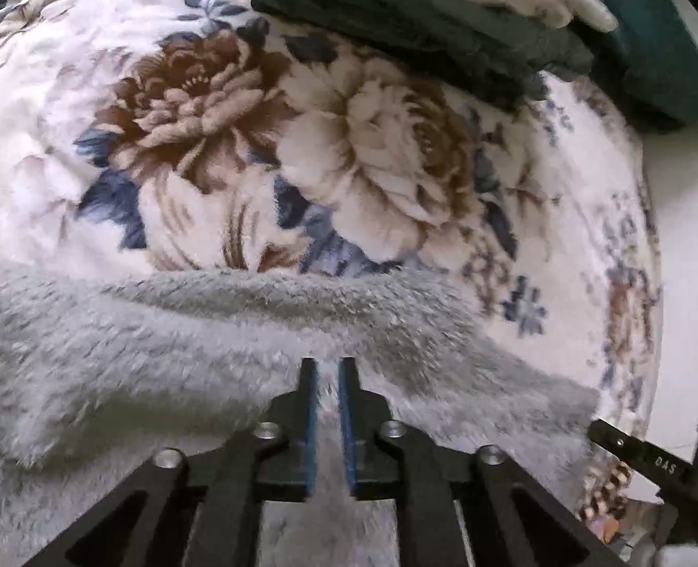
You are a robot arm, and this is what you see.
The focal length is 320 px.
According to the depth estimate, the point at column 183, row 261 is 178 millimetres from the camera.
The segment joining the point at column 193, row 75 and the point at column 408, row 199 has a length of 197 millimetres.
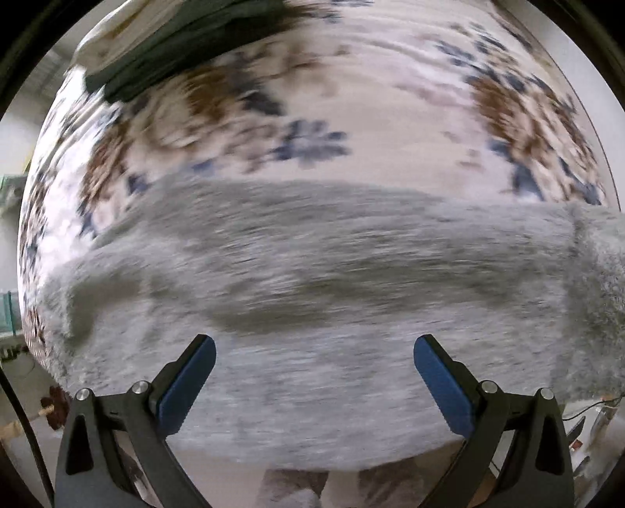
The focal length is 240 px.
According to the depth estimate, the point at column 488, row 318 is 199 millimetres from the camera.
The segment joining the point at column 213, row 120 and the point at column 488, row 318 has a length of 413 millimetres.
